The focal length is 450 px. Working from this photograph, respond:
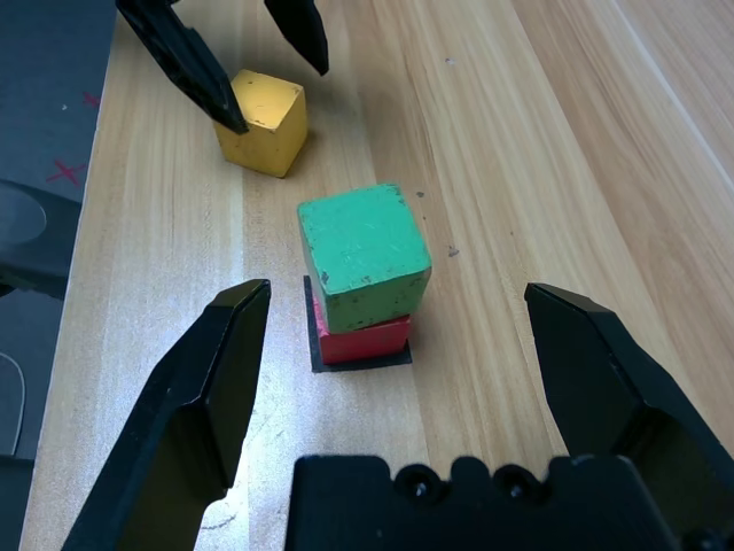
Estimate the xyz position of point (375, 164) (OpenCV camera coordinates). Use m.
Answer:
(0.008, -0.071, 0.291)

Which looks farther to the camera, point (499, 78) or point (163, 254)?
point (499, 78)

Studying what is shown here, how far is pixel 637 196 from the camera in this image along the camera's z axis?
288 mm

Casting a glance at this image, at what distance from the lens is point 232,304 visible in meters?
0.105

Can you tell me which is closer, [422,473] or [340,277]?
[422,473]

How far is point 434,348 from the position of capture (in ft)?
0.763

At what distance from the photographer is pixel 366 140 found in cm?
30.0

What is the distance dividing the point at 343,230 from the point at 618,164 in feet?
0.739

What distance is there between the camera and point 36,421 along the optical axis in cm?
85.9

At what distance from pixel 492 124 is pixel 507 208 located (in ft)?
0.234

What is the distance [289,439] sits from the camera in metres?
0.208

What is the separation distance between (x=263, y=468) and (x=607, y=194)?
0.846 feet

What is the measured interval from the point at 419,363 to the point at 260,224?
4.72 inches

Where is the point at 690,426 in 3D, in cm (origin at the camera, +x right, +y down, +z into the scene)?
(5.5, 2.5, 7.5)

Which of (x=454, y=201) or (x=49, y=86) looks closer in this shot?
(x=454, y=201)

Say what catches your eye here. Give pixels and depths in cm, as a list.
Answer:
- green block (364, 255): 16.9 cm
- small dark square marker (389, 359): 22.9 cm

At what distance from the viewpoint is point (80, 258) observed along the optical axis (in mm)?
247

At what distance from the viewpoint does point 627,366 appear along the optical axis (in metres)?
0.086
